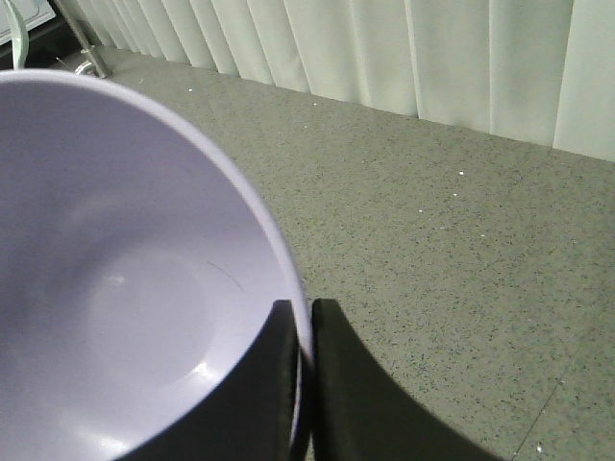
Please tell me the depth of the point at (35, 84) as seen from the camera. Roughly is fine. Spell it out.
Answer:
Eleven centimetres
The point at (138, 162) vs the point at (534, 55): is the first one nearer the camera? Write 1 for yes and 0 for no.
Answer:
1
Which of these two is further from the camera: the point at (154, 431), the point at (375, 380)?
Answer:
The point at (154, 431)
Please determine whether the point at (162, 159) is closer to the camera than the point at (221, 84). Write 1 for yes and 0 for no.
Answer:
1
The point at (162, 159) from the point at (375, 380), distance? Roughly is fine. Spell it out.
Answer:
Nine centimetres
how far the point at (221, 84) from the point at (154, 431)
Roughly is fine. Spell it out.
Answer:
One hundred eleven centimetres
